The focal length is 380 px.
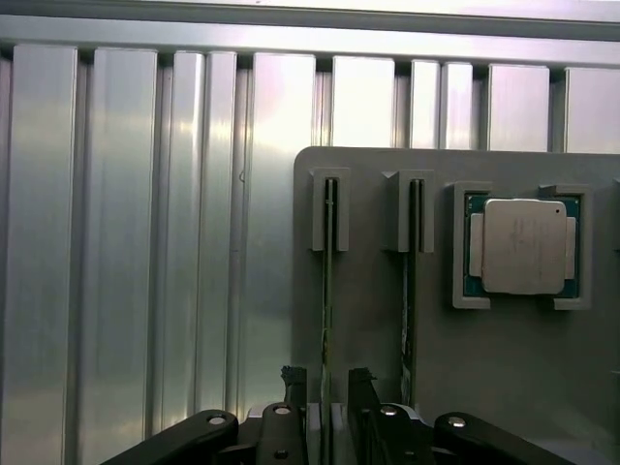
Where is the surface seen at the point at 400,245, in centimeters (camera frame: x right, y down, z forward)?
(3.9, 0.4, 16.1)

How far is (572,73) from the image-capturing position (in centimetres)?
19.3

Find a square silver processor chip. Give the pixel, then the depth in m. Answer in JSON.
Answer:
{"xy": [523, 247], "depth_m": 0.171}

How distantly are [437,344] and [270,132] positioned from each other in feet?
0.43

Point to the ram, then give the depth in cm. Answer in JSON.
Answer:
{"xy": [326, 291], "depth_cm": 17.0}

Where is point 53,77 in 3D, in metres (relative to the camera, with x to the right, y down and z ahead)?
(-0.127, -0.079, 0.188)

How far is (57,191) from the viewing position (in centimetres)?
18.7

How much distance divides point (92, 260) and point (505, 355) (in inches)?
8.19

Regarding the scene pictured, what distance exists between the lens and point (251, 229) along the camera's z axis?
18.7 centimetres

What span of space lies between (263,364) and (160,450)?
103 millimetres

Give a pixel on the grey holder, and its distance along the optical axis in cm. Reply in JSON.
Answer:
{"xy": [367, 194], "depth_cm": 18.3}

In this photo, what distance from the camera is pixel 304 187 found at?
18.3 cm

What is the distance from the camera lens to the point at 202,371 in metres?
0.19

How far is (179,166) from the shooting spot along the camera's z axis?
0.19m

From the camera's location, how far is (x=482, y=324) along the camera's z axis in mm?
183

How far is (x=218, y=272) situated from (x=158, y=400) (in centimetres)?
7.1

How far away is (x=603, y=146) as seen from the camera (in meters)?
0.19
